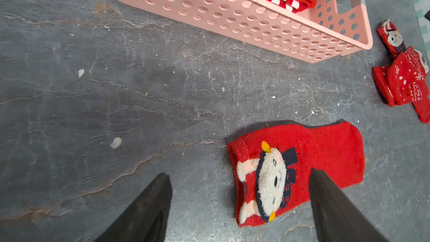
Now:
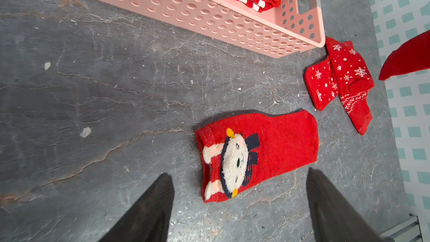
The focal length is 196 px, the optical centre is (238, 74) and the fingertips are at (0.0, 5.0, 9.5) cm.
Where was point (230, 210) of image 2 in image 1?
[267, 235]
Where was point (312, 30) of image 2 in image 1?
[356, 30]
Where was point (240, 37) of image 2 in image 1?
[274, 40]
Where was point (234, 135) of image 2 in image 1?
[271, 149]
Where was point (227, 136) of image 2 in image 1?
[263, 151]
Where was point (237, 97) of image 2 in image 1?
[271, 106]
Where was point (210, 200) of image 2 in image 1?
[245, 224]
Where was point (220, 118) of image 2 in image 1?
[254, 129]
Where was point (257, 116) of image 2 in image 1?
[294, 127]
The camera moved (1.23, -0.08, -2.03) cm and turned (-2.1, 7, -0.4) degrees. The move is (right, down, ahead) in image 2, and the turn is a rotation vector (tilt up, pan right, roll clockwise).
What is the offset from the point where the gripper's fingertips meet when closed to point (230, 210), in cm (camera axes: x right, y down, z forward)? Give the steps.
Same point in image 1: (267, 235)
Lens distortion: small
Corrected for the turn = (267, 235) rotated by (2.1, -7, 0.4) degrees = (241, 222)
Parallax in y = 222 − 210 = 12 px
Pixels from centre = 222 − 74 = 148 px
Depth = (focal length × move down − pixels from centre × move ahead) ÷ parallax = (196 × (-0.08) − 148 × (-2.03)) ÷ 12 = (-15.68 − (-300.44)) ÷ 12 = 284.76 ÷ 12 = 23.7 cm
Right of the camera ≈ -1.0 cm
Down from the camera ≈ 15.4 cm
From the fingertips = (right, down, depth) − fingertips = (-1.0, 15.4, 23.7) − (0.0, 5.0, 9.5) = (-1.0, 10.4, 14.2) cm
Between the fingers? no
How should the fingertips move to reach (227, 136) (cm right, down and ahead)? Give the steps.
Same point in image 1: (263, 151)
Lens distortion: small
Corrected for the turn = (263, 151) rotated by (2.1, -7, 0.4) degrees = (238, 142)
Parallax in x = 238 − 227 = 11 px
Pixels from centre = 238 − 238 = 0 px
Depth = (focal length × move right − pixels from centre × move ahead) ÷ parallax = (196 × 1.23 − 0 × (-2.03)) ÷ 11 = (241.08 − 0) ÷ 11 = 241.08 ÷ 11 = 21.9 cm
Right of the camera ≈ -1.3 cm
Down from the camera ≈ 6.5 cm
From the fingertips = (right, down, depth) − fingertips = (-1.3, 6.5, 21.9) − (0.0, 5.0, 9.5) = (-1.3, 1.5, 12.4) cm
Between the fingers? no
